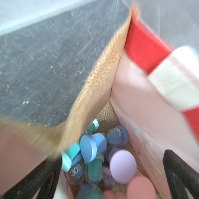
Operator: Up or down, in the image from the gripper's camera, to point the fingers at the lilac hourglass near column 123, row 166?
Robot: Down
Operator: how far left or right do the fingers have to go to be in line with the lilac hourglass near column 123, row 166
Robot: Right: 1.7 centimetres
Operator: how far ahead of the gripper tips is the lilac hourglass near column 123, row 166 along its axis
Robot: 4.8 centimetres
